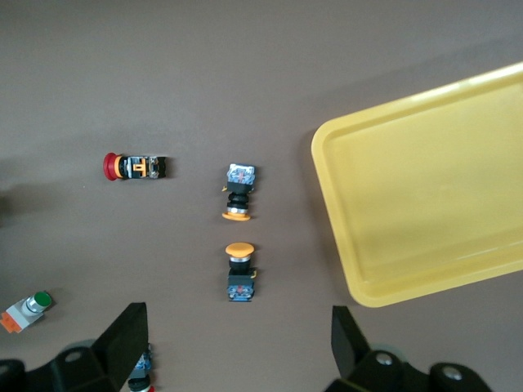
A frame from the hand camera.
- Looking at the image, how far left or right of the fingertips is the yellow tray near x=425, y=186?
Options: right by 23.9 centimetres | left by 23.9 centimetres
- right by 23.9 centimetres
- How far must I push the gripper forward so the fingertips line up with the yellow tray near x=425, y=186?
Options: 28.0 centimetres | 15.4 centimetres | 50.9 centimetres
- 28.0 centimetres
